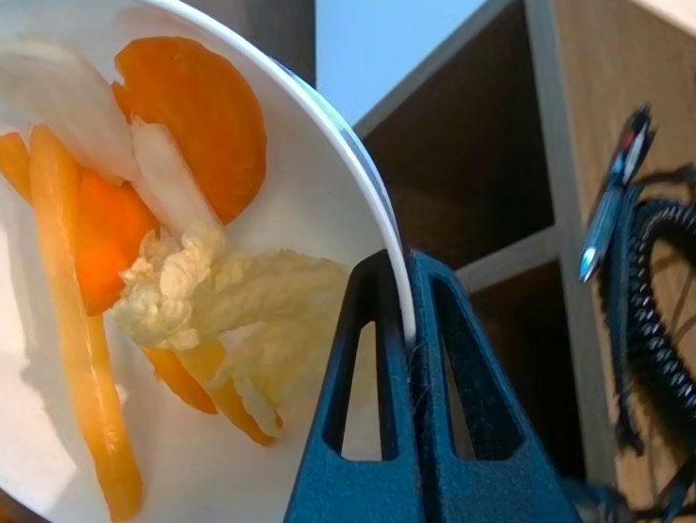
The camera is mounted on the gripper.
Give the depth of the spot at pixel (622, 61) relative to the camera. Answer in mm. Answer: Around 390 millimetres.
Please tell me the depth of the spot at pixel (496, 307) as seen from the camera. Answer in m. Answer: Around 0.405 metres.
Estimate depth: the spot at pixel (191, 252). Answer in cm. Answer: Around 13.7 centimetres.
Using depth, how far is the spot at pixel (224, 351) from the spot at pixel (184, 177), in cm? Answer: Around 4.2 centimetres.
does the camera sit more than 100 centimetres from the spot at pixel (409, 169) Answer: No.
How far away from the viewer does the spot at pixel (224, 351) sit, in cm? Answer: Around 14.6 centimetres.
